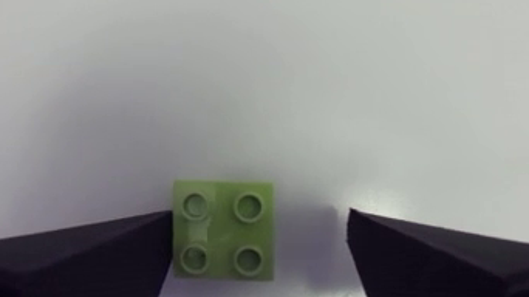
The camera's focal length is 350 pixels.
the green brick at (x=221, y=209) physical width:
3.1 centimeters
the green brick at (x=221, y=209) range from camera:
10.4 centimeters
